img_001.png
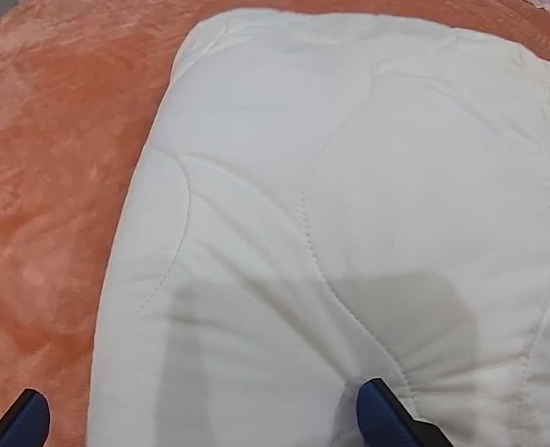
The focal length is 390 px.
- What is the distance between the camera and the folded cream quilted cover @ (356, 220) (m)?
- 0.126 m.
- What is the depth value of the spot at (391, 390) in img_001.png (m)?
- 0.098 m.
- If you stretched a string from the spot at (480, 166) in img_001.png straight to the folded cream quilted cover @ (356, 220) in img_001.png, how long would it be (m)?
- 0.061 m.
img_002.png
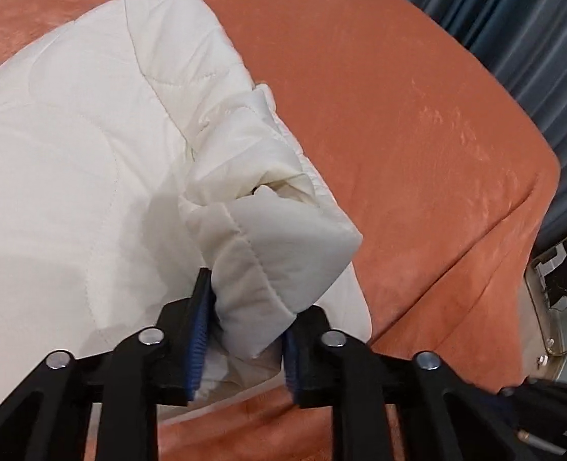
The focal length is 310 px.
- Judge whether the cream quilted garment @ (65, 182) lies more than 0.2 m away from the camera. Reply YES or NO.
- NO.
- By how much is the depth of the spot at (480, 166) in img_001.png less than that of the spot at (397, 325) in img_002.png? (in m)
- 0.131 m.
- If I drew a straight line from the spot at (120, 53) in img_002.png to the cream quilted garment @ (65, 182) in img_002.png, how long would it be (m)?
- 0.086 m.
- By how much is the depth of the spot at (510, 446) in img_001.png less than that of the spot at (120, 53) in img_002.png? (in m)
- 0.050 m.
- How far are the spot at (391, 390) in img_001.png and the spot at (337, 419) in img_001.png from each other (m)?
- 0.018 m.
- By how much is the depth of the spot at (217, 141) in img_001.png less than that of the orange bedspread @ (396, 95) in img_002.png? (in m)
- 0.319 m.
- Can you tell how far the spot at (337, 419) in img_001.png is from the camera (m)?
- 0.100 m.
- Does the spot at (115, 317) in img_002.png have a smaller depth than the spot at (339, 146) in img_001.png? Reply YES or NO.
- YES.
